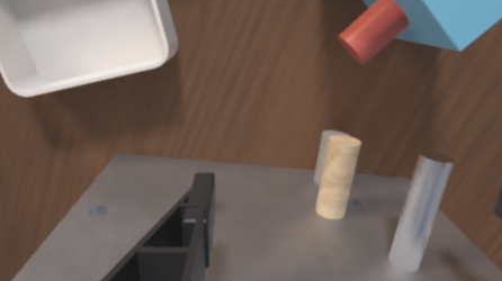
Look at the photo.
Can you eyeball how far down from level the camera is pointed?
69 degrees

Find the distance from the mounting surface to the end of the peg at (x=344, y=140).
4 centimetres

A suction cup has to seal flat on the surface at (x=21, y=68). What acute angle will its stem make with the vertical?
90 degrees

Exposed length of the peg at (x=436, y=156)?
6 centimetres

